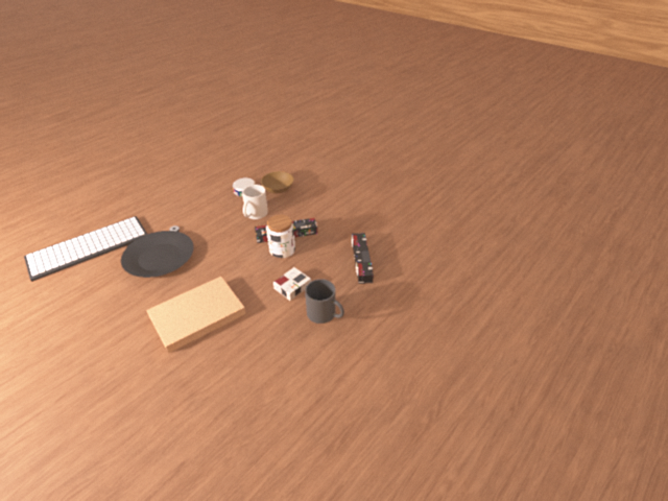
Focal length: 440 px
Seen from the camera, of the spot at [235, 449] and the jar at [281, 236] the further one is the jar at [281, 236].
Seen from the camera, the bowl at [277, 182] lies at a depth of 171 centimetres.
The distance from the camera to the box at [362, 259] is 134 centimetres.
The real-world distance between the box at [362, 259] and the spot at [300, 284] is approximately 21 centimetres.
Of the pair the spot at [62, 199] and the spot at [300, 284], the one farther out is the spot at [62, 199].
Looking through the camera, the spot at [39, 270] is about 134 centimetres away.
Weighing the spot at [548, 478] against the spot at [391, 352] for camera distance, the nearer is the spot at [548, 478].
